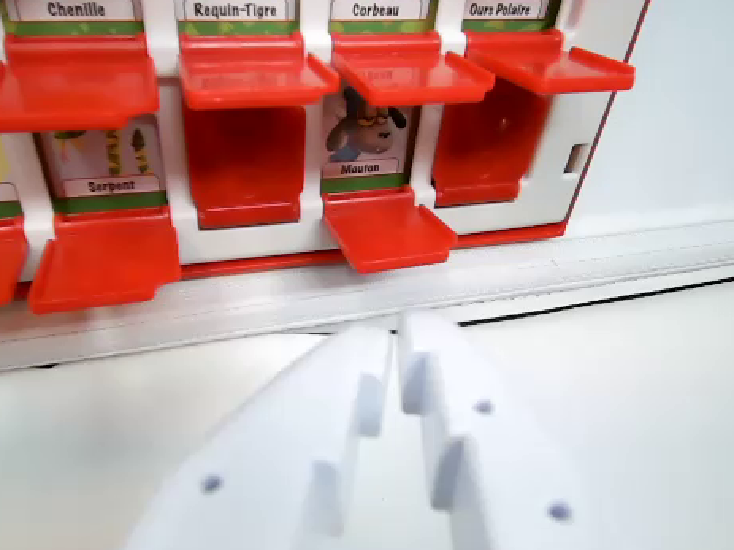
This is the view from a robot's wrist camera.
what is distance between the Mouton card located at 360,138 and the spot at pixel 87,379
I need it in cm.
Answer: 10.1
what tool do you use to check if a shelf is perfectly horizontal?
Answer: a spirit level
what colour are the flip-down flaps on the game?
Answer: red
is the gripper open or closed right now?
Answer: closed, or very nearly
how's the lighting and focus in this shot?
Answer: it's brightly lit, with the gripper fingers blurry and the card labels mostly readable.
